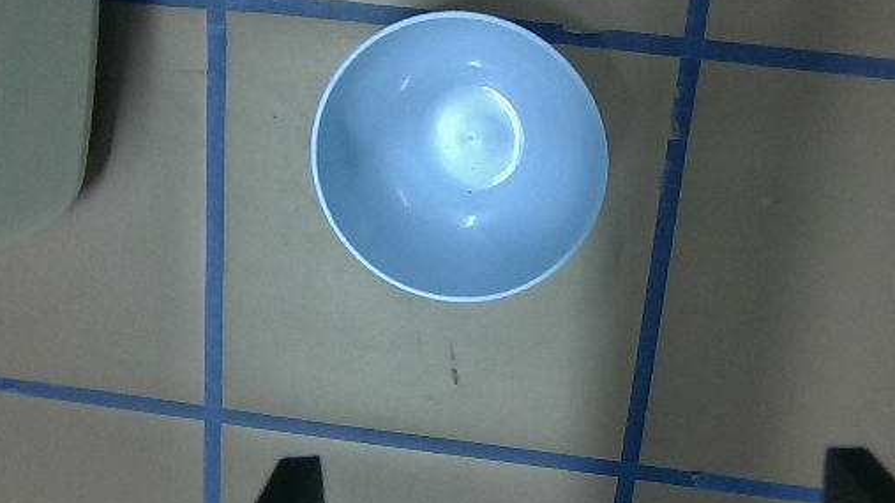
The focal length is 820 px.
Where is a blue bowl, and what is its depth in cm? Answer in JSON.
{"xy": [461, 156], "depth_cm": 42.0}
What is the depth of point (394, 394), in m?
0.465
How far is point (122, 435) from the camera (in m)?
0.485
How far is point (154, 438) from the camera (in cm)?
48.3
